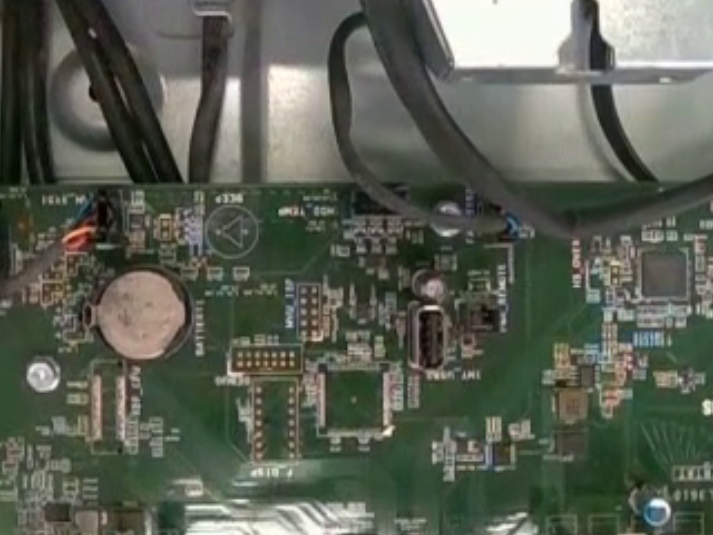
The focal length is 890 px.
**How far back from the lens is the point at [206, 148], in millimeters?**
219 mm

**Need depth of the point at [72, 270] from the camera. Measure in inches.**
8 in

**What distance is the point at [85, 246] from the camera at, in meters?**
0.20 m

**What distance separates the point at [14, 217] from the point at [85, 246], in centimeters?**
2 cm

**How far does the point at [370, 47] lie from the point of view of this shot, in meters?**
0.22 m

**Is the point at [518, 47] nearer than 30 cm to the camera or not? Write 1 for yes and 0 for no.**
1

